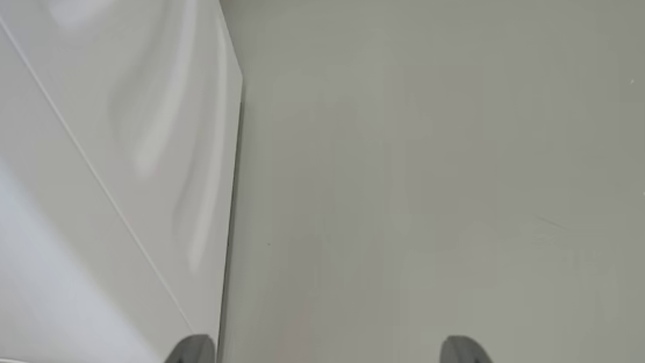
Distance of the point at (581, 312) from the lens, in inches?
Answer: 15.6
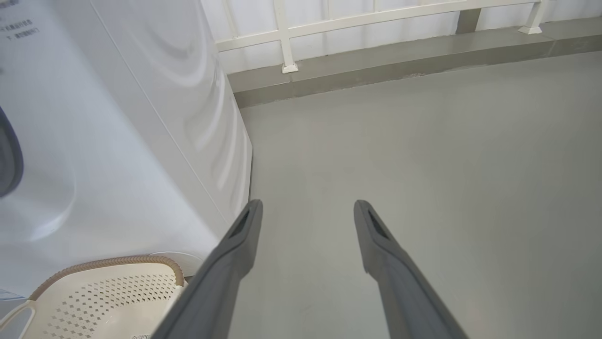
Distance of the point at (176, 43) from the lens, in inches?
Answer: 13.2
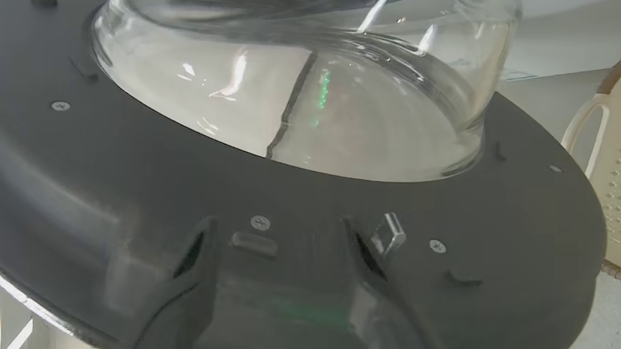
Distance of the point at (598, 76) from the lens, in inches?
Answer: 23.0
